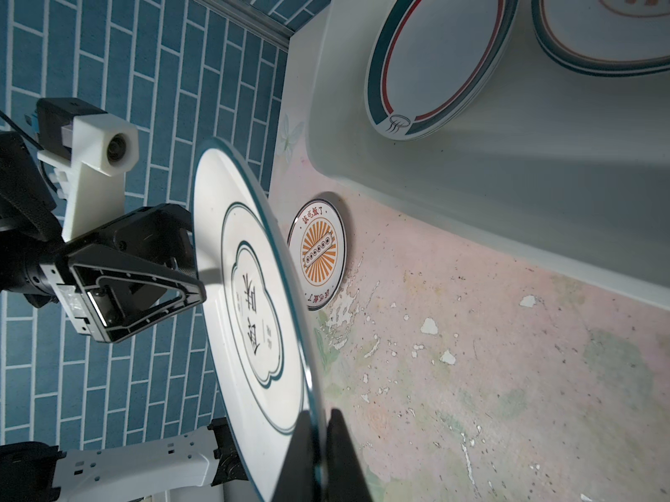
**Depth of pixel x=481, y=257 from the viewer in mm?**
291

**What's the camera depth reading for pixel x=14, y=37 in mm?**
433

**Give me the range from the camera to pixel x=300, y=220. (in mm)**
531

